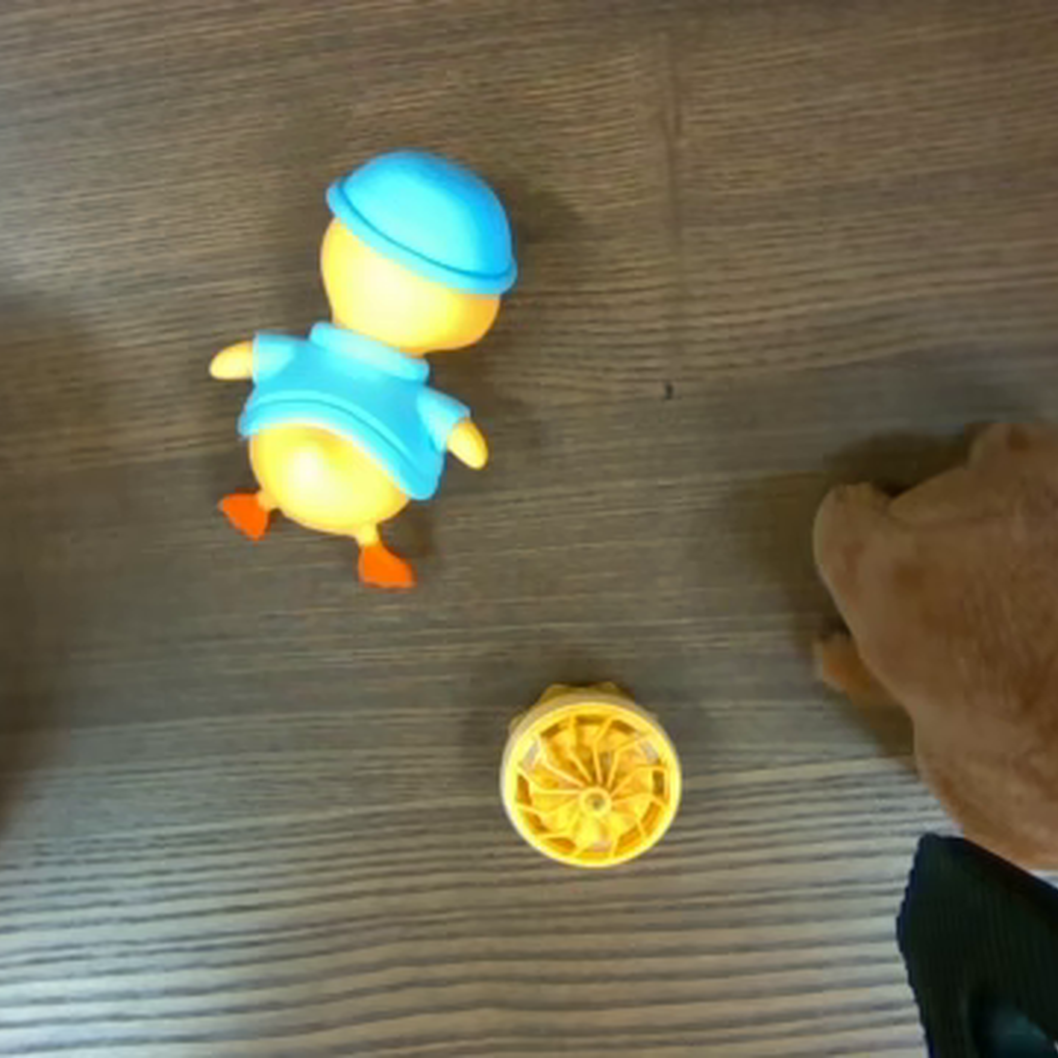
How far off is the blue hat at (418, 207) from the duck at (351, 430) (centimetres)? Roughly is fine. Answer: about 6 cm
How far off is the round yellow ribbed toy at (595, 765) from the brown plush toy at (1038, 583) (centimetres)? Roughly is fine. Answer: about 12 cm
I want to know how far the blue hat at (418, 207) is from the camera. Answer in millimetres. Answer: about 240 mm
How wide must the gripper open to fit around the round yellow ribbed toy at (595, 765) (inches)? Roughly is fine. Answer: about 2 in
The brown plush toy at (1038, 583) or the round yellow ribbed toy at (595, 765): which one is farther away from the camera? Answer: the round yellow ribbed toy
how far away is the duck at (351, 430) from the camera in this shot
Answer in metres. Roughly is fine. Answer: about 0.24 m
